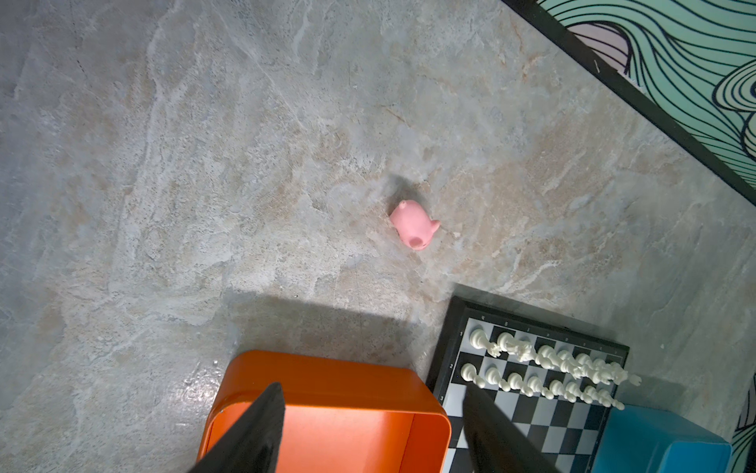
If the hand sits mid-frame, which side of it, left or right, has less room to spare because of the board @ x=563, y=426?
right
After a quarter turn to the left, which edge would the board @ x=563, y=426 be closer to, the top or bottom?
top
